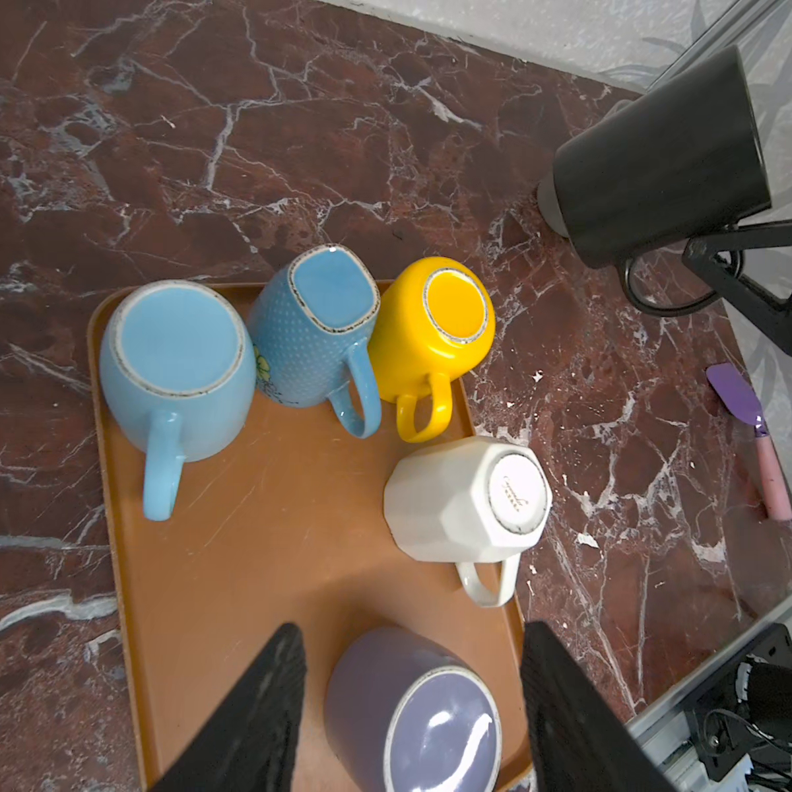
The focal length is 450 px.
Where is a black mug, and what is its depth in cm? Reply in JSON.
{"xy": [660, 174], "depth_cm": 23.7}
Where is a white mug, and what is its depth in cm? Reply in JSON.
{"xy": [466, 493], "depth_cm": 26.2}
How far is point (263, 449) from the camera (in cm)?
31.8
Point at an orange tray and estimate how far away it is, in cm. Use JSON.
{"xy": [273, 548], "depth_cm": 30.5}
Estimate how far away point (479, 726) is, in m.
0.251
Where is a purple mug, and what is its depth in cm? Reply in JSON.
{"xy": [410, 707], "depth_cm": 23.6}
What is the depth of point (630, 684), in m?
0.417
